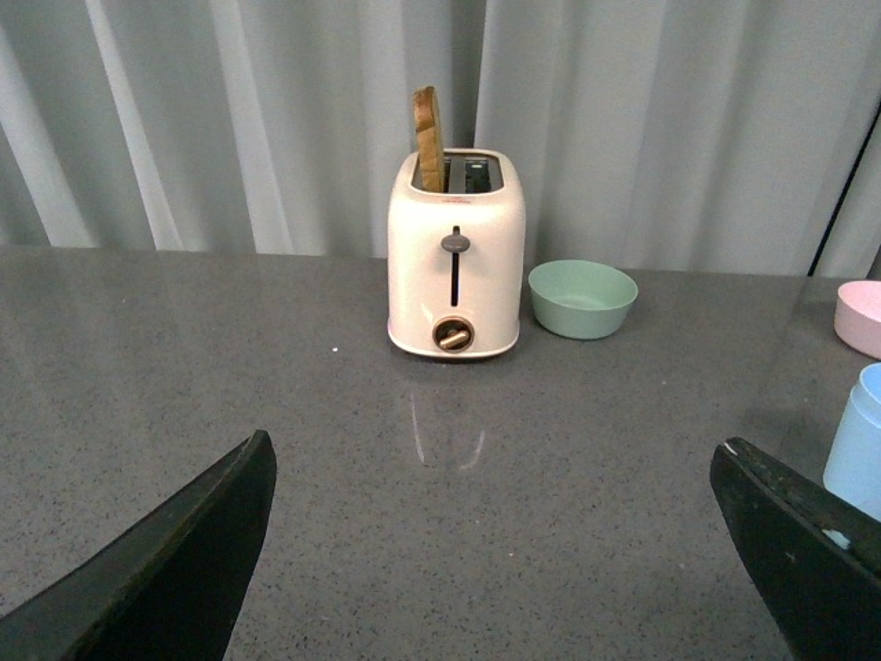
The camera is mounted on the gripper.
Distance from the end of the fingers to the cup at 851,475, please. Use centimetres. Tell me briefly.
=> 41.4 centimetres away.
